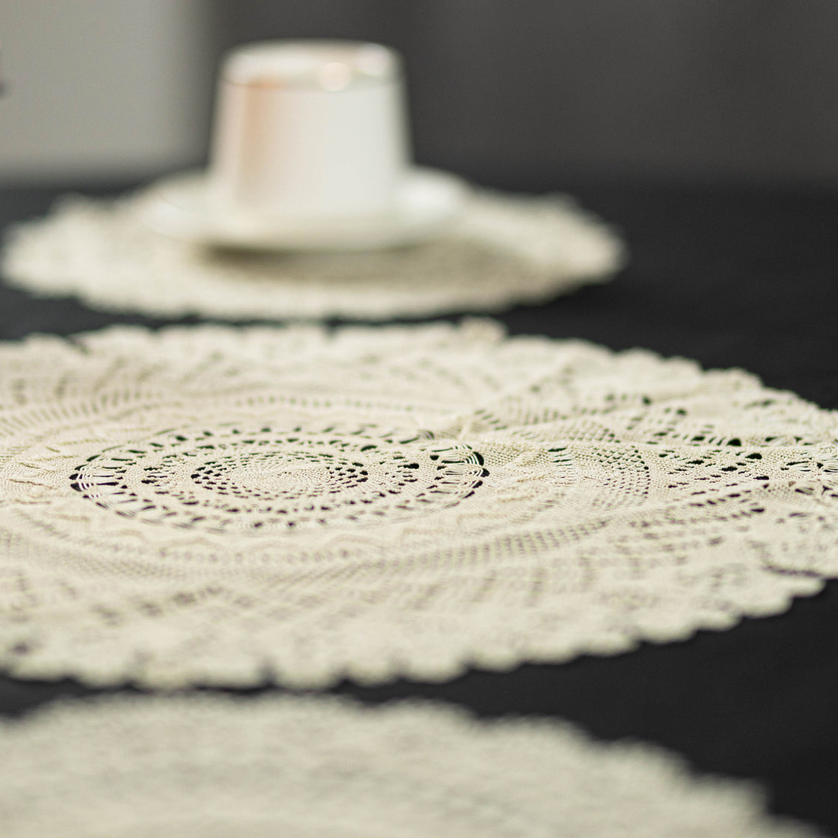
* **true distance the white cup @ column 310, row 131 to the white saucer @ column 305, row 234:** 0.045 meters
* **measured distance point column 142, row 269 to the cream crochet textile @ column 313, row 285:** 0.078 meters
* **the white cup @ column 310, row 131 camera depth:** 0.869 meters
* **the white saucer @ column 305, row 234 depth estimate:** 0.864 meters
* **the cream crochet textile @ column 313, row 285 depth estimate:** 0.858 meters
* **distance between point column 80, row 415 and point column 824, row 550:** 0.261 meters
